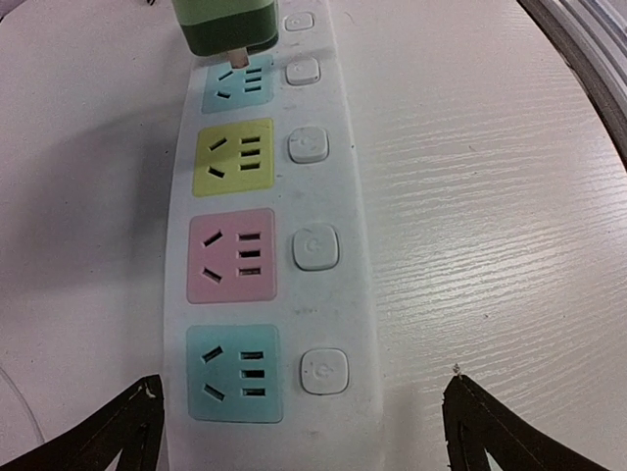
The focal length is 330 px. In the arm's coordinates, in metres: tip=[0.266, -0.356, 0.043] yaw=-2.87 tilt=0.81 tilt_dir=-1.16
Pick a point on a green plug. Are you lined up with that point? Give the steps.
Green plug: at (217, 26)
Going straight down, the gripper lands at: (305, 400)
Offset right in the image: about -0.016 m
Offset up in the image: about 0.095 m
Image right, in the arm's axes = (cos(yaw), sin(yaw)) = (cos(-2.87), sin(-2.87)) = (-0.963, -0.268)
Image up, in the arm's axes = (-sin(yaw), cos(yaw)) = (0.268, -0.963)
Move = offset right * image right + offset up * image up = -0.016 * (-0.963, -0.268) + 0.095 * (0.268, -0.963) = (0.041, -0.087) m
Goal = tip + move = (0.266, -0.356) + (0.041, -0.087) = (0.307, -0.443) m
Distance to move = sqrt(0.041^2 + (-0.087)^2) = 0.096 m
Lined up (within 0.02 m)? 0.096 >= 0.02, so no
